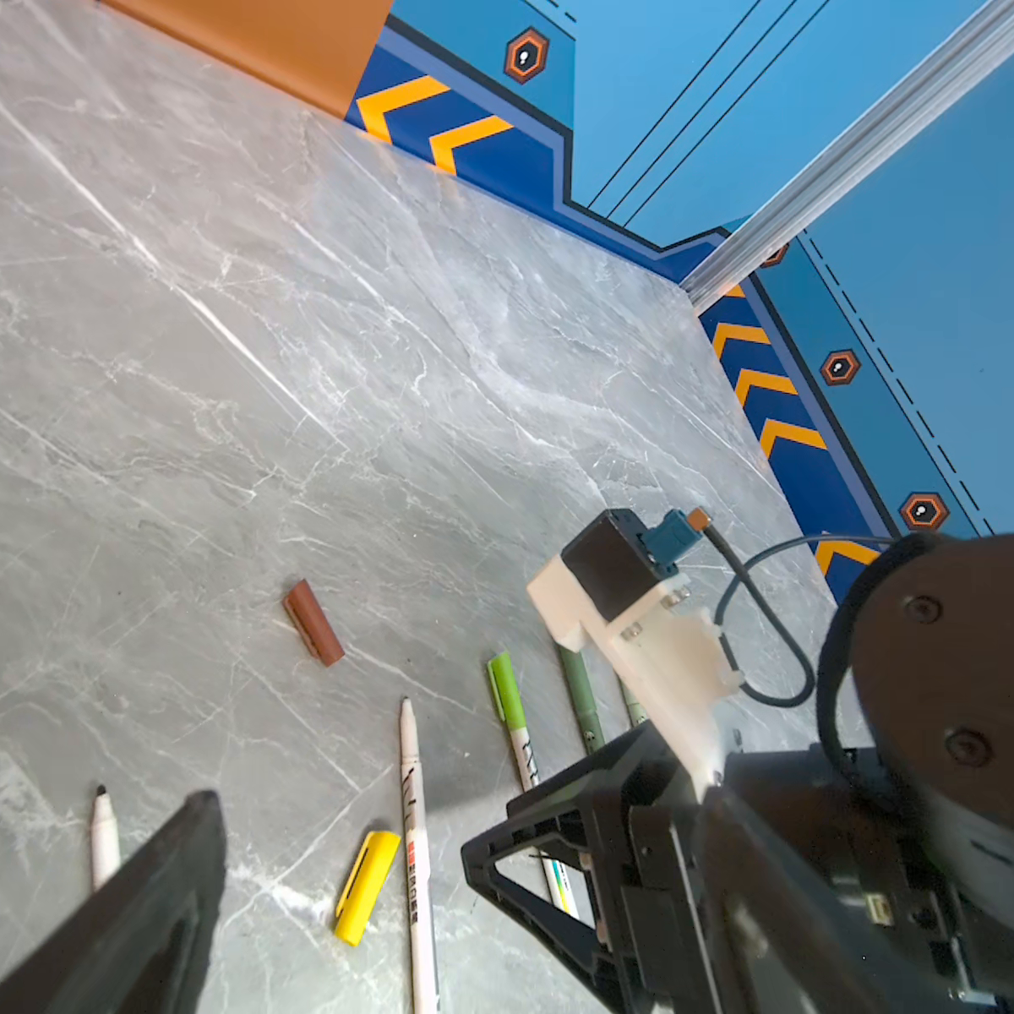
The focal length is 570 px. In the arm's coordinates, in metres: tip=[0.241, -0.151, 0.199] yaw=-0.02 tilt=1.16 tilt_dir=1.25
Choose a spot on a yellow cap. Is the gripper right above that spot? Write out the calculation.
Yellow cap: pixel (379, 847)
Going straight down, the gripper lands at: (187, 878)
Gap right in the image ≈ 0.078 m
Gap up in the image ≈ 0.012 m
Image right, in the arm's axes = (cos(yaw), sin(yaw)) = (cos(-0.02), sin(-0.02)) = (1.000, -0.020)
Image up, in the arm's axes = (-sin(yaw), cos(yaw)) = (0.020, 1.000)
Move = gap right × image right + gap up × image up = 0.078 × (1.000, -0.020) + 0.012 × (0.020, 1.000) = (0.078, 0.010) m
Target = tip + move = (0.241, -0.151) + (0.078, 0.010) = (0.319, -0.141) m
Distance to move = √(0.078² + 0.010²) = 0.079 m
Lined up (within 0.02 m)? 0.079 ≥ 0.02, so no
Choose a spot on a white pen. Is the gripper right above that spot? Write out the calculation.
White pen: pixel (419, 906)
Going straight down, the gripper lands at: (187, 878)
Gap right in the image ≈ 0.101 m
Gap up in the image ≈ -0.009 m
Image right, in the arm's axes = (cos(yaw), sin(yaw)) = (cos(-0.02), sin(-0.02)) = (1.000, -0.020)
Image up, in the arm's axes = (-sin(yaw), cos(yaw)) = (0.020, 1.000)
Move = gap right × image right + gap up × image up = 0.101 × (1.000, -0.020) + (-0.009) × (0.020, 1.000) = (0.101, -0.011) m
Target = tip + move = (0.241, -0.151) + (0.101, -0.011) = (0.342, -0.162) m
Distance to move = √(0.101² + (-0.011)²) = 0.102 m
Lined up (within 0.02 m)? 0.102 ≥ 0.02, so no
